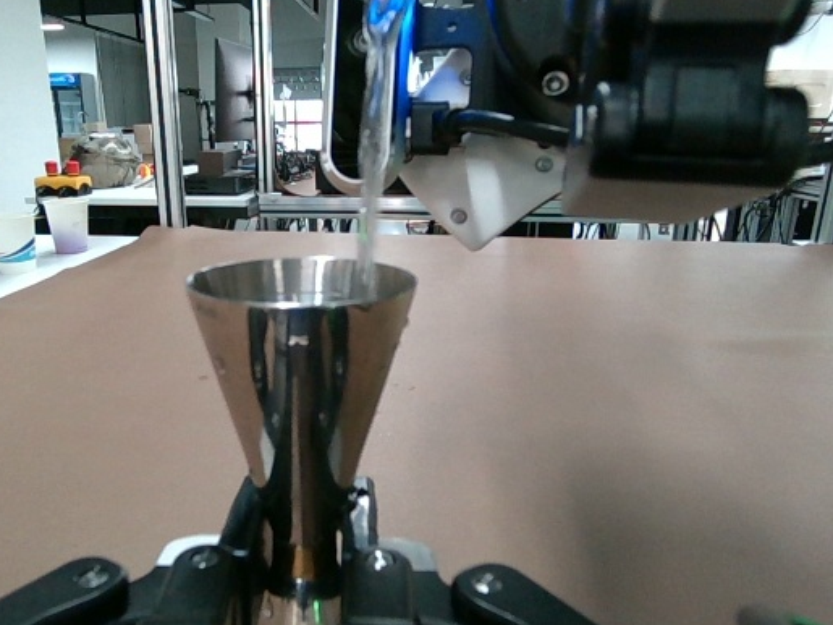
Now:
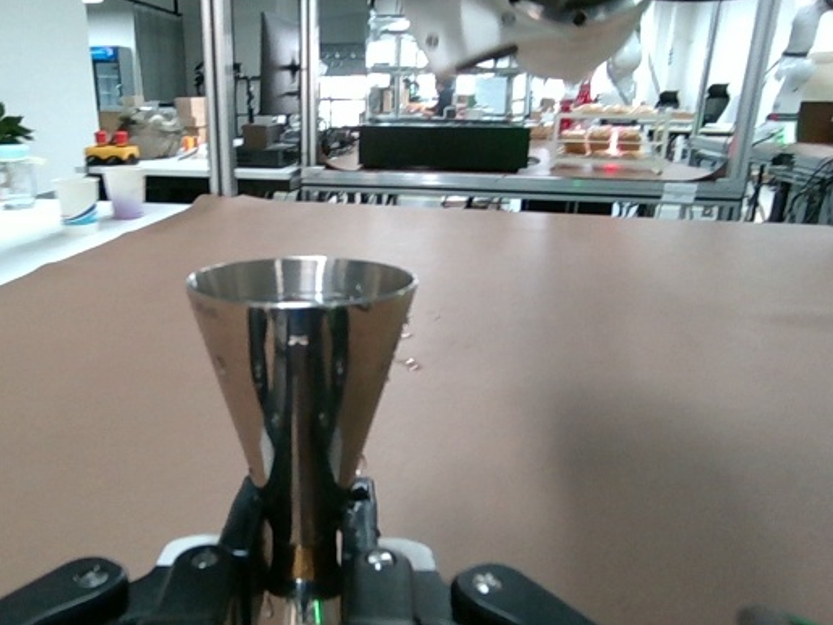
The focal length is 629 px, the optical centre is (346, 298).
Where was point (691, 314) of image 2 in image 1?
[647, 343]
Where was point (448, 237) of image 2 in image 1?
[409, 262]
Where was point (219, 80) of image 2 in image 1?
[164, 106]
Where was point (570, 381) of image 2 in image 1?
[520, 424]
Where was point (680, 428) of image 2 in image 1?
[634, 475]
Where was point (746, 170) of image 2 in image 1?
hidden
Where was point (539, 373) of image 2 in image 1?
[488, 415]
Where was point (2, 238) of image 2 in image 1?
out of view
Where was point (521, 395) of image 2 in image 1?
[467, 443]
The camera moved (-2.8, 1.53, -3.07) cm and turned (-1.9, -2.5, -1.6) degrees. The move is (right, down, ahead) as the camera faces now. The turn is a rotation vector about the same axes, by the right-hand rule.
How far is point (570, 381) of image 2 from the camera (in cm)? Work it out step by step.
Match in image 1: (520, 424)
Lens distortion: small
Corrected for the turn = (520, 424) rotated by (1.9, 2.5, 1.6) degrees = (545, 409)
Parallax in y = 409 - 381 = 28 px
Pixels from centre = 409 - 298 = 111 px
Depth = (focal length × move down - pixels from centre × move ahead) / parallax = (629 × 1.53 - 111 × (-3.07)) / 28 = (962.37 - (-340.77)) / 28 = 1303.14 / 28 = 46.5 cm
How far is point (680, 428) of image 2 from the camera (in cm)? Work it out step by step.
Match in image 1: (634, 475)
Lens distortion: small
Corrected for the turn = (634, 475) rotated by (1.9, 2.5, 1.6) degrees = (660, 465)
Parallax in y = 465 - 428 = 37 px
Pixels from centre = 465 - 298 = 167 px
Depth = (focal length × move down - pixels from centre × move ahead) / parallax = (629 × 1.53 - 167 × (-3.07)) / 37 = (962.37 - (-512.69)) / 37 = 1475.06 / 37 = 39.9 cm
